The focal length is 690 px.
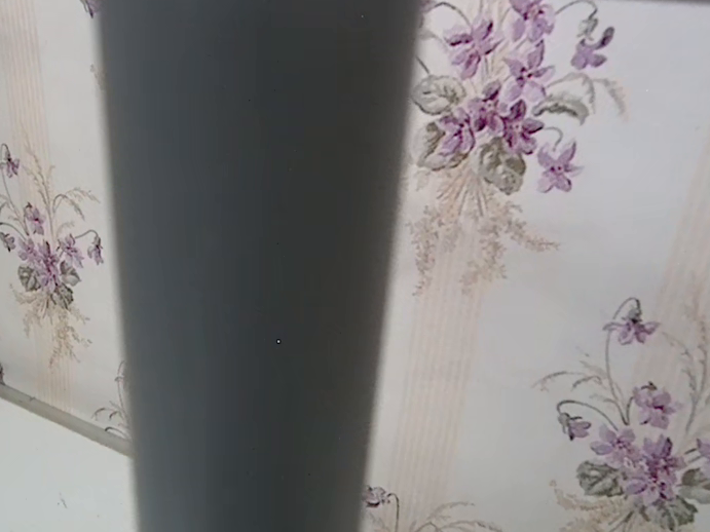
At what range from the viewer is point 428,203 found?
42.3cm

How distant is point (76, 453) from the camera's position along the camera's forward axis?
0.521m

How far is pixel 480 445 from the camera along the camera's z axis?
466 mm

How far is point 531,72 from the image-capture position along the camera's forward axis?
376mm

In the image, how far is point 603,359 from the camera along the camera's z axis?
0.419m

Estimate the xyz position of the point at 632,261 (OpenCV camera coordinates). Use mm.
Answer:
(142, -2, 394)

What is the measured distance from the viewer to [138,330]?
0.060 meters

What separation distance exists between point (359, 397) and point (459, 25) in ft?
1.130

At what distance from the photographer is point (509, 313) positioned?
42.9 cm

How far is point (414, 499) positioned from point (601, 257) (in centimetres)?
20.7

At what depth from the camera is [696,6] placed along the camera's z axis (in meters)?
0.345

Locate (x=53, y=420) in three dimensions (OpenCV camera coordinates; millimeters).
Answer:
(-263, 126, 567)

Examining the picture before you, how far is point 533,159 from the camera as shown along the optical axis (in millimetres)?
393

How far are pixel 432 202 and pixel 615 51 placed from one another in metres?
0.118

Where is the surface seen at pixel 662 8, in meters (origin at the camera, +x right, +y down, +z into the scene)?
(0.138, -0.110, 0.348)

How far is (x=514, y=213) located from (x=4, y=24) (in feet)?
1.197
